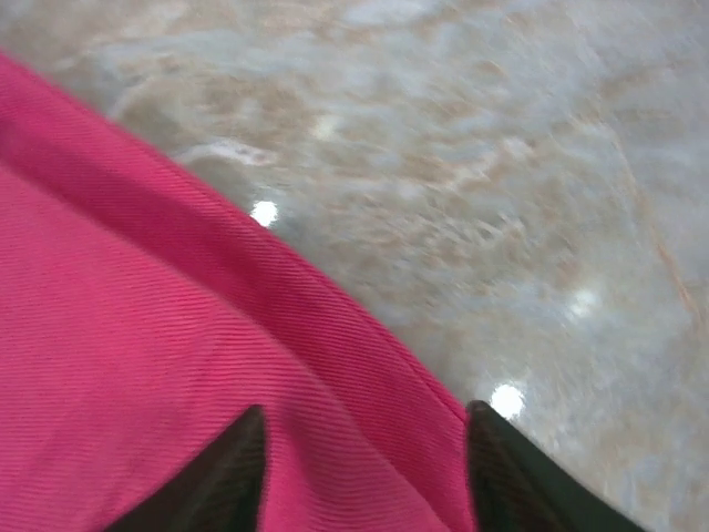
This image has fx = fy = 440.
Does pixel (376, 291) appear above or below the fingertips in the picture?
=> Above.
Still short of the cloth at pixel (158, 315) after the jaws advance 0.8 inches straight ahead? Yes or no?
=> Yes.
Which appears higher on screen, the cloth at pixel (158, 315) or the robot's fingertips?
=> The cloth at pixel (158, 315).
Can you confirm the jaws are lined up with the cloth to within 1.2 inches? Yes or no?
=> No.
